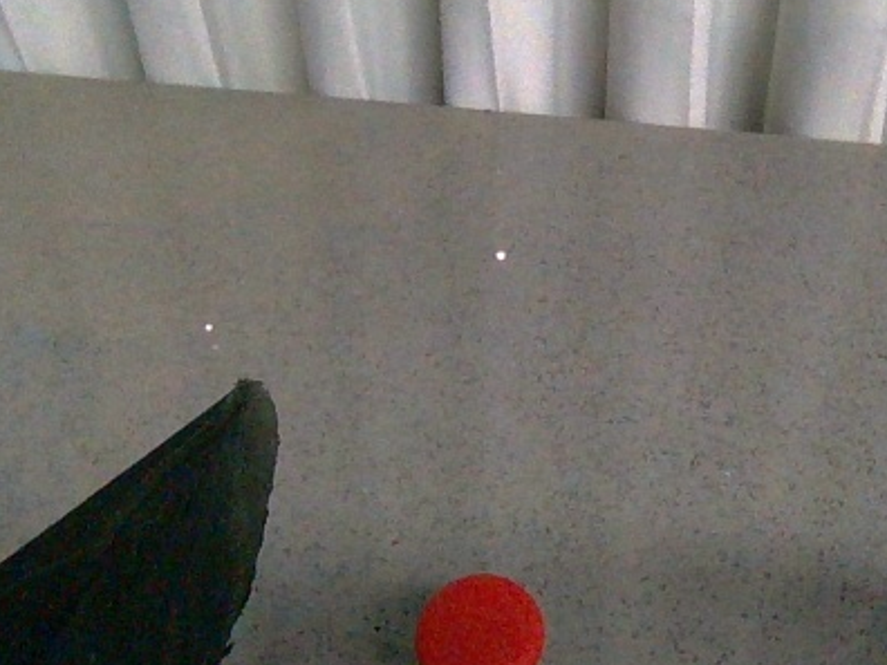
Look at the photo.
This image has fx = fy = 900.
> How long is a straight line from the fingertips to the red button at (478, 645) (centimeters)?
About 18.6 centimetres
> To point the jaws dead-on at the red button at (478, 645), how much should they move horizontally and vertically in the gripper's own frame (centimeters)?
Left: 3.0 centimetres; down: 16.3 centimetres
